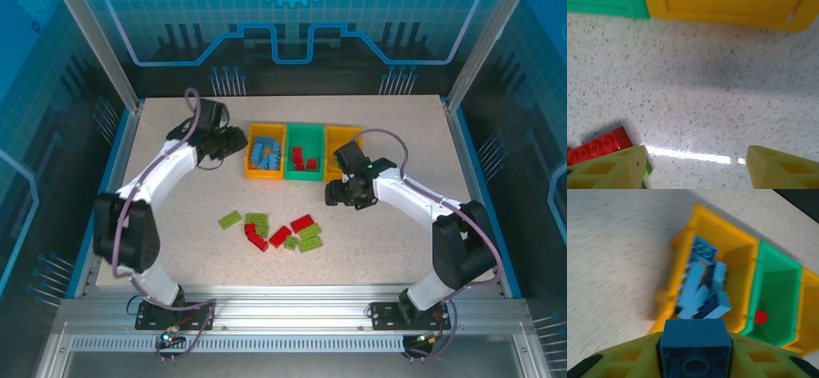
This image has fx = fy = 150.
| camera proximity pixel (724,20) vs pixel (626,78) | pixel (724,20) |
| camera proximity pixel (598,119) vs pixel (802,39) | pixel (802,39) |
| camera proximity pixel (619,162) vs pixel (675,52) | pixel (619,162) |
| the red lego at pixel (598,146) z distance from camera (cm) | 16.2 |
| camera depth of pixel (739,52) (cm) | 14.8 |
